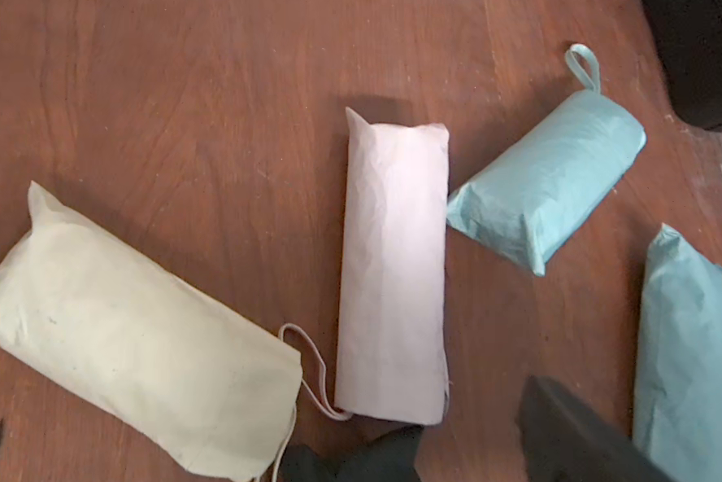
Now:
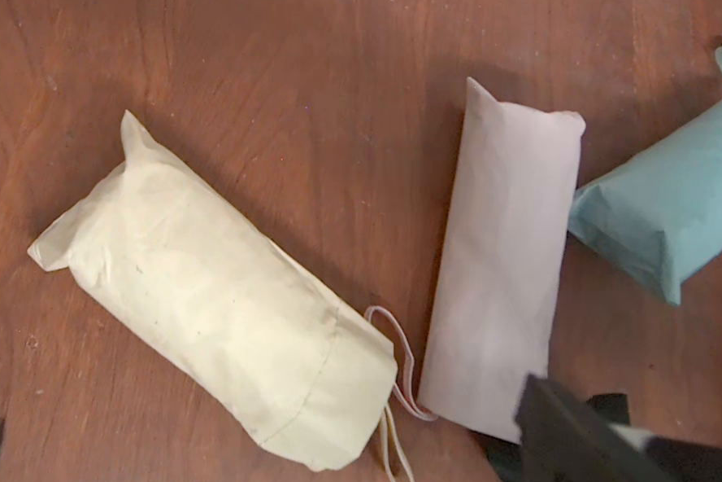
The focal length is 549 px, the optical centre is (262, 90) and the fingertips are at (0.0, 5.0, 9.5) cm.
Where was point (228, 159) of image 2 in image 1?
[137, 211]
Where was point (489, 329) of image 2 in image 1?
[385, 326]
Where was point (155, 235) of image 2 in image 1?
[65, 288]
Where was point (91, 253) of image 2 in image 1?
[7, 314]
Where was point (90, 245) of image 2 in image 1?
[6, 307]
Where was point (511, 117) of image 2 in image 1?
[382, 136]
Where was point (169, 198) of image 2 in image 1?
[75, 252]
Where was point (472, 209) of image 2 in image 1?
[360, 223]
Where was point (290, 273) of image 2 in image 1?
[197, 303]
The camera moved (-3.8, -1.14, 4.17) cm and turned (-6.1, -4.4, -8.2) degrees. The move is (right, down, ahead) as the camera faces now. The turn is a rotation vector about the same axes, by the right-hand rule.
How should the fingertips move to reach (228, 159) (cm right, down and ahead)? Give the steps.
Same point in image 1: (137, 211)
Lens distortion: small
Corrected for the turn = (137, 211) rotated by (6.1, 4.4, 8.2) degrees = (171, 134)
Shift in x = 171 - 228 = -57 px
Pixels from centre = 171 - 262 = -91 px
Depth = (focal length · move right - pixels from centre · move ahead) / shift = (549 · (-3.8) - (-91) · 4.17) / (-57) = (-2086.2 - (-379.47)) / (-57) = -1706.73 / (-57) = 29.9 cm
Right of the camera ≈ -1.8 cm
Down from the camera ≈ 3.5 cm
From the fingertips = (right, down, depth) - fingertips = (-1.8, 3.5, 29.9) - (0.0, 5.0, 9.5) = (-1.8, -1.5, 20.4) cm
Between the fingers? no
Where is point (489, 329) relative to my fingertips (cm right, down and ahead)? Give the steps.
Same point in image 1: (385, 326)
Lens distortion: small
Corrected for the turn = (385, 326) rotated by (6.1, 4.4, 8.2) degrees = (394, 281)
Shift in x = 394 - 489 = -95 px
Pixels from centre = 394 - 262 = 132 px
Depth = (focal length · move right - pixels from centre · move ahead) / shift = (549 · (-3.8) - 132 · 4.17) / (-95) = (-2086.2 - 550.44) / (-95) = -2636.64 / (-95) = 27.8 cm
Right of the camera ≈ 11.5 cm
Down from the camera ≈ 11.3 cm
From the fingertips = (right, down, depth) - fingertips = (11.5, 11.3, 27.8) - (0.0, 5.0, 9.5) = (11.5, 6.3, 18.3) cm
Between the fingers? no
